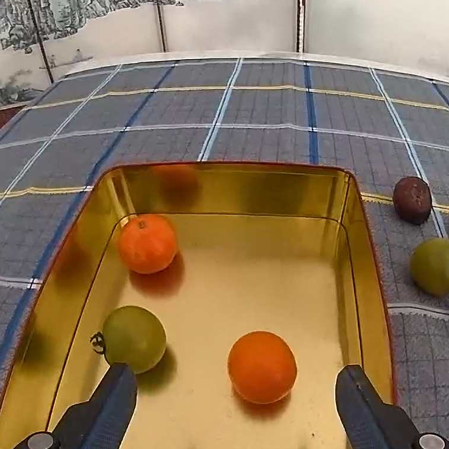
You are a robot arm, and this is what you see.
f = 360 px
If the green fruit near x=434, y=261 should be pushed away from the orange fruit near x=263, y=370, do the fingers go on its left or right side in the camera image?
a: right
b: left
b: left

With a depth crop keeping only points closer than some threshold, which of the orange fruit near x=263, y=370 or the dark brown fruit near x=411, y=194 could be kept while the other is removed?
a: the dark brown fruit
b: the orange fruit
b: the orange fruit

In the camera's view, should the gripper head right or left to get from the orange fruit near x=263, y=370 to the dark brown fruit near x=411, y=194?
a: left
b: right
b: right

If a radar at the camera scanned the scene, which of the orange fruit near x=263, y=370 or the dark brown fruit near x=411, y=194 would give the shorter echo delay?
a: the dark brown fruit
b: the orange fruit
b: the orange fruit

